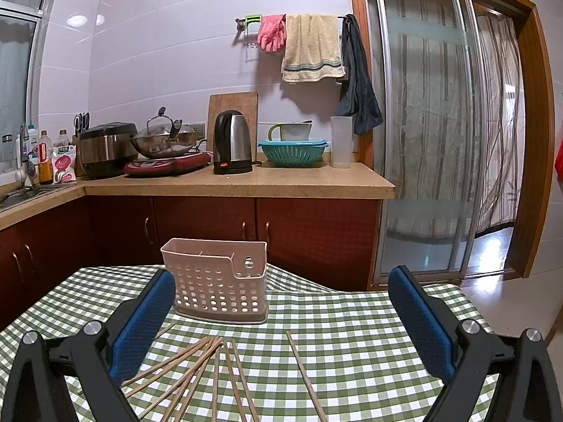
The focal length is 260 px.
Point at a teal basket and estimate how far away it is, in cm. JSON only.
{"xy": [284, 154], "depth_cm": 103.9}
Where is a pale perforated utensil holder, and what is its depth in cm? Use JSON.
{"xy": [220, 277], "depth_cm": 42.8}
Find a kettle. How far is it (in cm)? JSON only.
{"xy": [232, 132], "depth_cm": 90.8}
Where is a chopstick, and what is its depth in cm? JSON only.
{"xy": [308, 384], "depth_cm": 30.6}
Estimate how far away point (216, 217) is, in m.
0.817
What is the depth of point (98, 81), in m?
1.325
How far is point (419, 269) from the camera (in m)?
1.640
